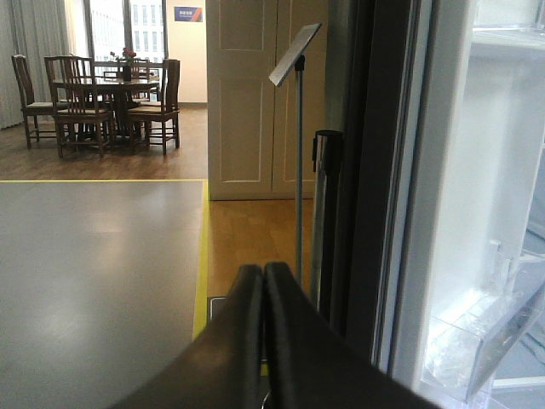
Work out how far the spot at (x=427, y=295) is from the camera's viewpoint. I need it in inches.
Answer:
17.5 in.
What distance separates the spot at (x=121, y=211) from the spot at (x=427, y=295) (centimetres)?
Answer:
289.0 cm.
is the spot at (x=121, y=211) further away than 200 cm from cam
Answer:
Yep.
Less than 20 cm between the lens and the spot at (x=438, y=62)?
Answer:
Nope.
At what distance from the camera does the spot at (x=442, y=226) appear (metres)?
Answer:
0.428 m.
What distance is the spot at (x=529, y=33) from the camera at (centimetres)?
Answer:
51.1 cm.
